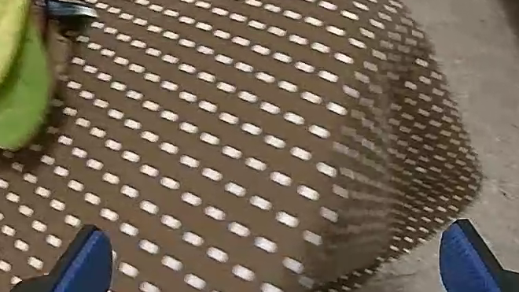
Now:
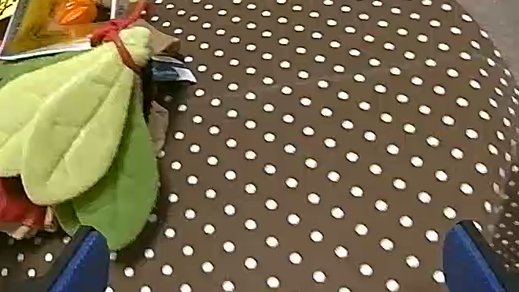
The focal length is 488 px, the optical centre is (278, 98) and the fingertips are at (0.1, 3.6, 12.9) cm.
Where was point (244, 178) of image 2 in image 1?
[138, 93]
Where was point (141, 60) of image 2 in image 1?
out of view
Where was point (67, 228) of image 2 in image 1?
out of view
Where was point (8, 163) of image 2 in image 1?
out of view
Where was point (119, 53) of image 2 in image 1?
out of view
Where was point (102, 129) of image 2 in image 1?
out of view
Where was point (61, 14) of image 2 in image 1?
out of view
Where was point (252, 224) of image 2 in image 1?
[144, 133]
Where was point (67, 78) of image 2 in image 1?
out of view
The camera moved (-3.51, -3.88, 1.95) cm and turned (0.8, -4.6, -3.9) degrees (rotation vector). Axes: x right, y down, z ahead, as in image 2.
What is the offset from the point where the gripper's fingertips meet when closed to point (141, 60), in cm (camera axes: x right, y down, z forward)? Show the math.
Same point in image 1: out of view, so can't triangulate
Estimated depth ≈ 17.4 cm
Right of the camera = (x − centre x) × depth / focal length = (141 − 278) × 17.4 / 488 = -4.9 cm
Down from the camera = (y − centre y) × depth / focal length = (60 − 98) × 17.4 / 488 = -1.4 cm
Offset = (right, down, depth) − fingertips = (-4.9, -1.4, 17.4) − (0.1, 3.6, 12.9) = (-5.0, -5.0, 4.5) cm
If I closed now, would that point be between the fingertips? no
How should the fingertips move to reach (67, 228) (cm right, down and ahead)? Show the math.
Same point in image 1: out of view, so can't triangulate
Estimated depth ≈ 16.6 cm
Right of the camera ≈ -7.9 cm
Down from the camera ≈ 4.9 cm
Offset = (right, down, depth) − fingertips = (-7.9, 4.9, 16.6) − (0.1, 3.6, 12.9) = (-8.0, 1.3, 3.7) cm
If I closed now, would that point be between the fingertips? no
